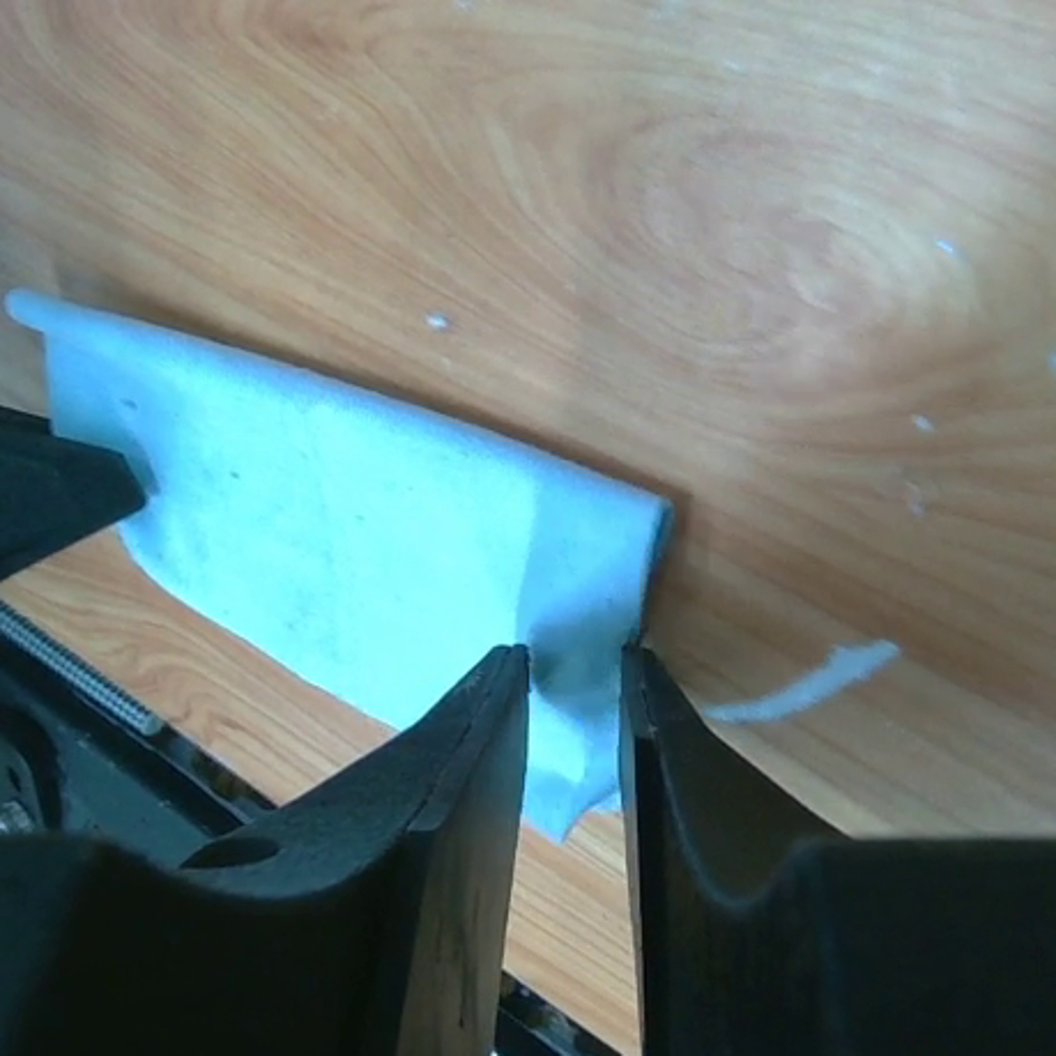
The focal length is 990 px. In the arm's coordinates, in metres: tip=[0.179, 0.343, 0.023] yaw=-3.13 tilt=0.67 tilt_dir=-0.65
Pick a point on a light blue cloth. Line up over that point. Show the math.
Light blue cloth: pixel (387, 541)
Where the gripper would land: (584, 666)
Error right in the picture ≈ -0.038 m
Error up in the picture ≈ 0.011 m
Picture right, in the arm's axes = (cos(yaw), sin(yaw)) = (cos(-3.13), sin(-3.13)) = (-1.000, -0.012)
Picture up, in the arm's axes = (-sin(yaw), cos(yaw)) = (0.012, -1.000)
Move = error right × picture right + error up × picture up = -0.038 × (-1.000, -0.012) + 0.011 × (0.012, -1.000) = (0.038, -0.011) m
Target = tip + move = (0.179, 0.343) + (0.038, -0.011) = (0.217, 0.332) m
Length of the move = √(0.038² + (-0.011)²) = 0.040 m
Lined up already (within 0.02 m)? 0.040 ≥ 0.02, so no
